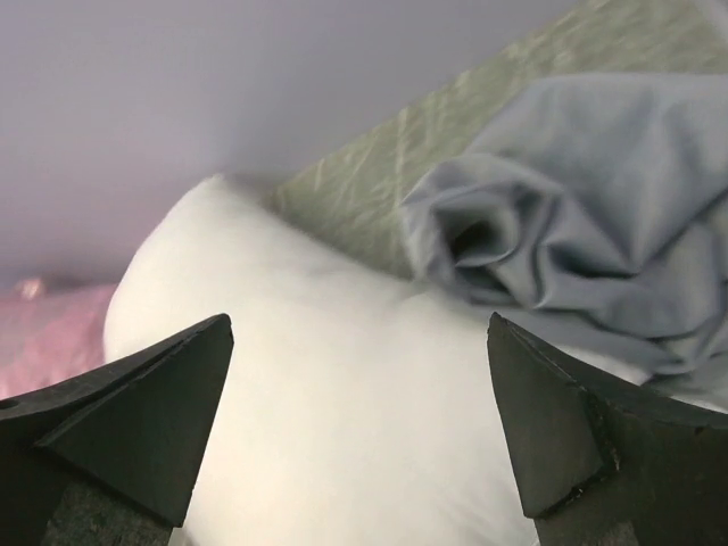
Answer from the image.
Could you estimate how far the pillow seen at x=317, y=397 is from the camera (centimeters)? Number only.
33.9
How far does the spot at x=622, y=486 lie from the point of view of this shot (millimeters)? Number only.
68
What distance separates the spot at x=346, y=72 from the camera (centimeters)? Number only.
57.6
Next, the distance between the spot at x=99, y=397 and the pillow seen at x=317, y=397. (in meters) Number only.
0.268
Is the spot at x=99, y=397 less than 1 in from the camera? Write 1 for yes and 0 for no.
0
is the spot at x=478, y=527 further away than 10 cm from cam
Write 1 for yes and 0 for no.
1
